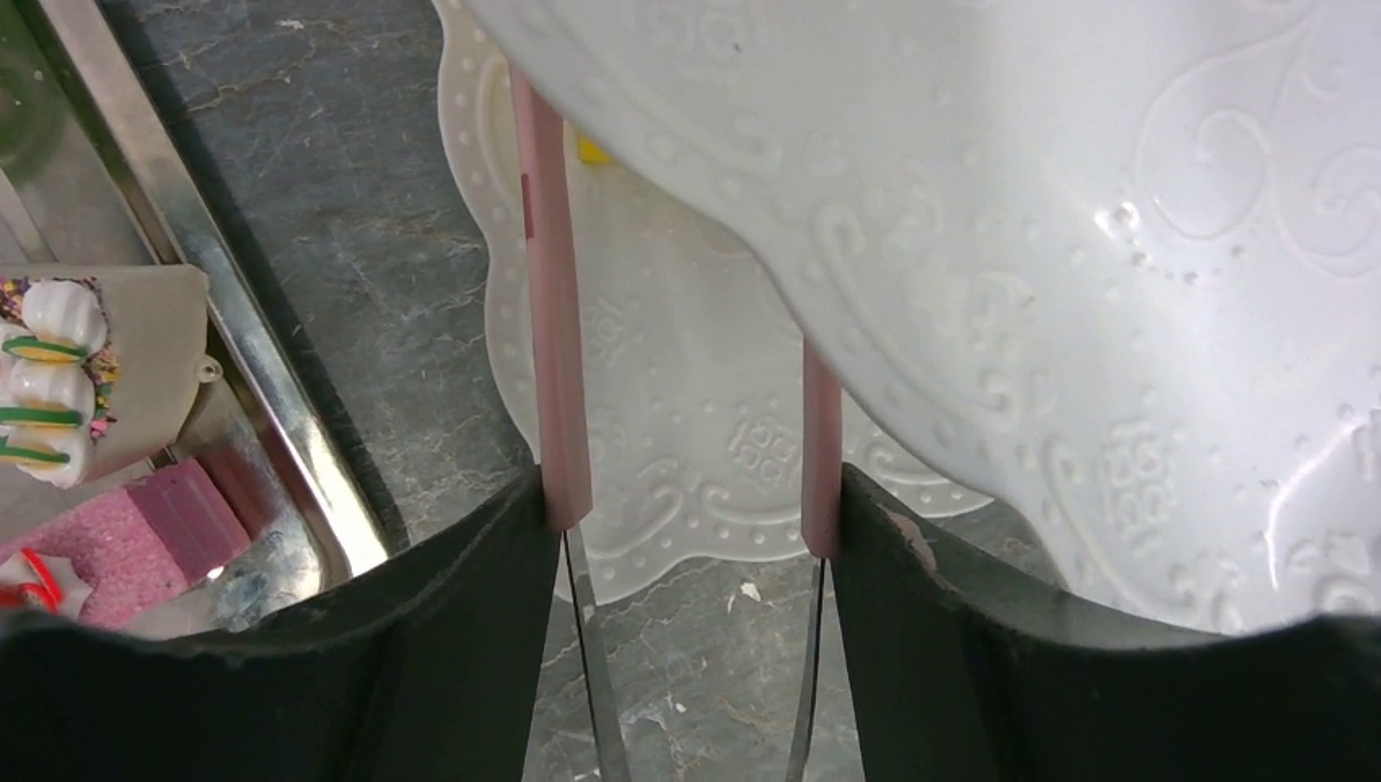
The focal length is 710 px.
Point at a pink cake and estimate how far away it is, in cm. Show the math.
Location: (155, 533)
Edge pixels: (98, 497), (153, 605)
Span in pixels = √((153 - 98)² + (605 - 497)²) = 121 px
Physical span ≈ 2.6 cm
Distance = focal length · physical span / span in pixels = 710 · 2.6 / 121 = 15.3 cm
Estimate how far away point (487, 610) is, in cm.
9.7
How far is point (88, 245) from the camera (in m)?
0.175
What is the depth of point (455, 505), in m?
0.200
